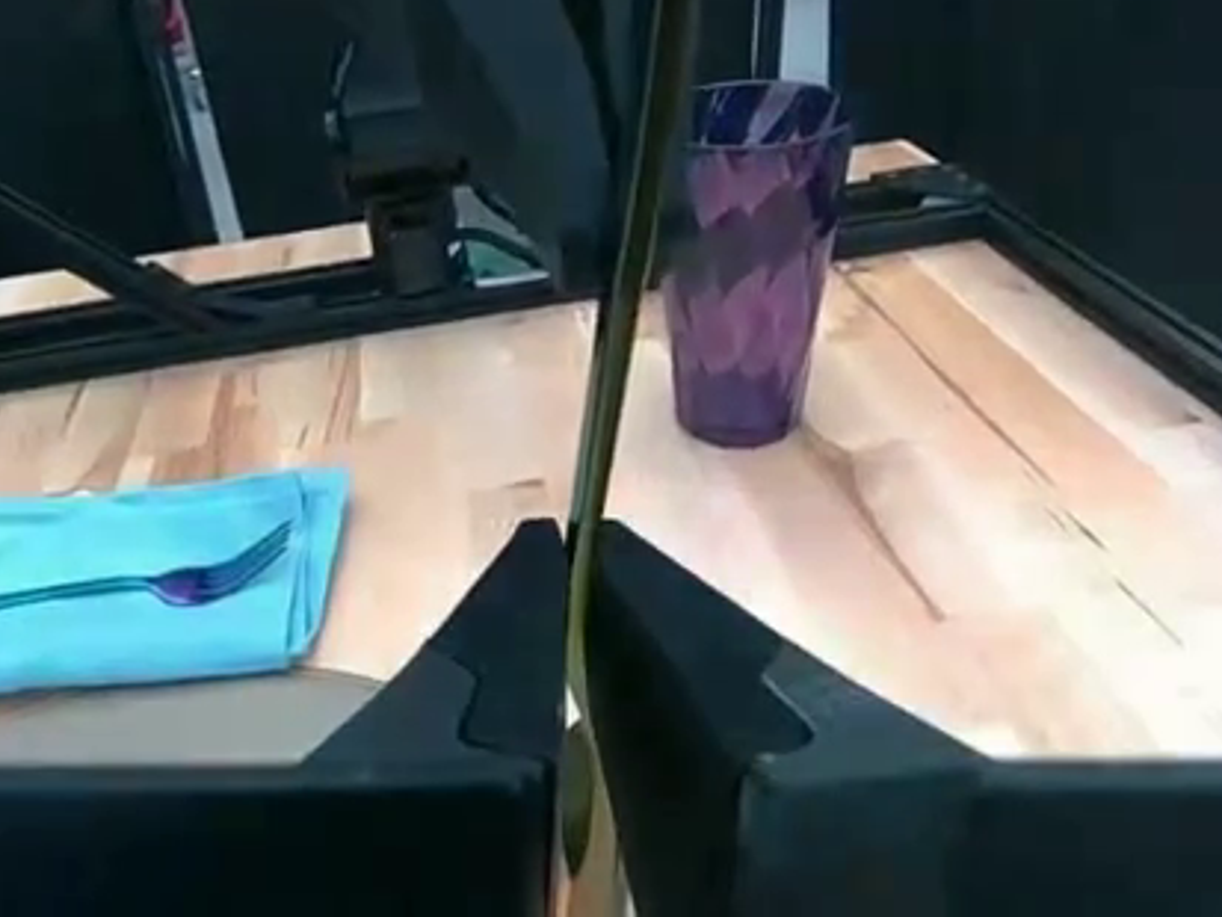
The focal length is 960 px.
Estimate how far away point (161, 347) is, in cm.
62.2
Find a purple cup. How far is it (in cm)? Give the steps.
Pixel: (750, 267)
Edge pixels: (717, 445), (774, 80)
Size in pixels = sqrt((774 - 717)^2 + (445 - 80)^2) = 369 px
Physical size ≈ 17.5 cm
Depth = focal length * physical size / size in pixels = 960 * 17.5 / 369 = 45.5 cm
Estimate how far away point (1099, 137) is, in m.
1.536
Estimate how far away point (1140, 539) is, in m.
0.390
